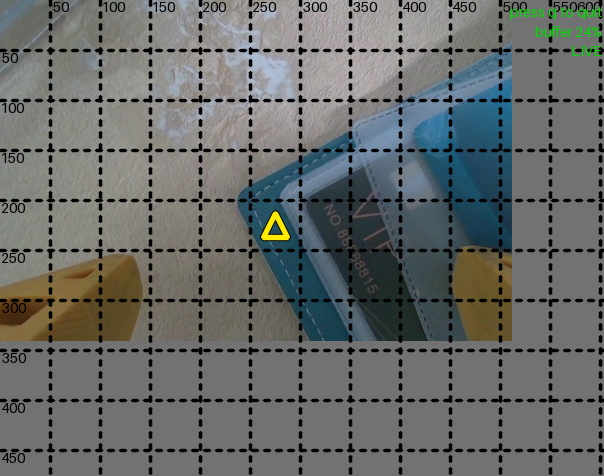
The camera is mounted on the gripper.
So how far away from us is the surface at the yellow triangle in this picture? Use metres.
0.102 m
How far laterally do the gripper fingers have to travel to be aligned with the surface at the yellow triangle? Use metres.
left 0.005 m
